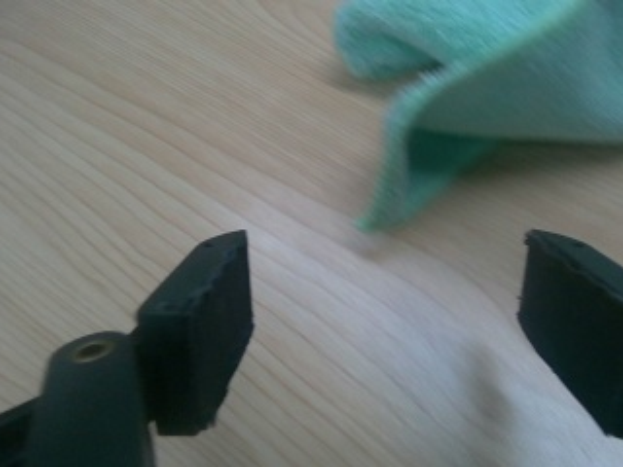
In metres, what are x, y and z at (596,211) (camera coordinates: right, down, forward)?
(0.105, -0.008, 0.146)

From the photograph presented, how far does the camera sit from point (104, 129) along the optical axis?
21.8 cm

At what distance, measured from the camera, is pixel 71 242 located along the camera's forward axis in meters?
0.18

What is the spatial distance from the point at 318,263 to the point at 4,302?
123 mm

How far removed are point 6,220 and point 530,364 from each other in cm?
21.9

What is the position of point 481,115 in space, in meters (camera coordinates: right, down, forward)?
(0.060, -0.042, 0.145)

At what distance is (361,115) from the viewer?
192 millimetres

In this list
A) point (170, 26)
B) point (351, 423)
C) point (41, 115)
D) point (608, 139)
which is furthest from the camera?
point (170, 26)

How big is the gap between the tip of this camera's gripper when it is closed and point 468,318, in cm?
4.6

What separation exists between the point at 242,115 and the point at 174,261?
3.12 inches

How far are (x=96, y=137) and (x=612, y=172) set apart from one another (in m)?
0.23

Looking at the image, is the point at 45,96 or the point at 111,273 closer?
the point at 111,273

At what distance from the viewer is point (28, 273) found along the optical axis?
0.18 meters

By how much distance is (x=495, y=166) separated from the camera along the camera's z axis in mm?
165

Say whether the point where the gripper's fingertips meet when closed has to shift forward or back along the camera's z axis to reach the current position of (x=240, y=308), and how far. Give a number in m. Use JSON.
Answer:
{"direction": "back", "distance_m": 0.020}

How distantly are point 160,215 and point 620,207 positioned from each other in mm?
180

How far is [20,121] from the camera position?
0.765ft

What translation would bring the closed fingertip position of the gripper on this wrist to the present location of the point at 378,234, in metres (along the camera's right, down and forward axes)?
(0.007, -0.008, 0.047)

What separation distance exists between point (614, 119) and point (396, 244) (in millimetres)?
91

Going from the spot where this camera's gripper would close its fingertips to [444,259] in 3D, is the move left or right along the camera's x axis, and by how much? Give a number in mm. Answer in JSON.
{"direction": "right", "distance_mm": 29}

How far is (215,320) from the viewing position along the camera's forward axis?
78mm

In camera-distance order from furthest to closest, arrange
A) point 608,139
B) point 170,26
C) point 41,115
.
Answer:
point 170,26 → point 41,115 → point 608,139

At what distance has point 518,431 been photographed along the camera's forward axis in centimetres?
11.7

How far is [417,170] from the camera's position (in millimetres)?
165

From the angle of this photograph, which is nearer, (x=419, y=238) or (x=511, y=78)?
(x=511, y=78)

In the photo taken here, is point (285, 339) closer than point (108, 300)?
Yes

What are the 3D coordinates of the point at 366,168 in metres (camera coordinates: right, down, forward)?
(0.024, -0.027, 0.176)
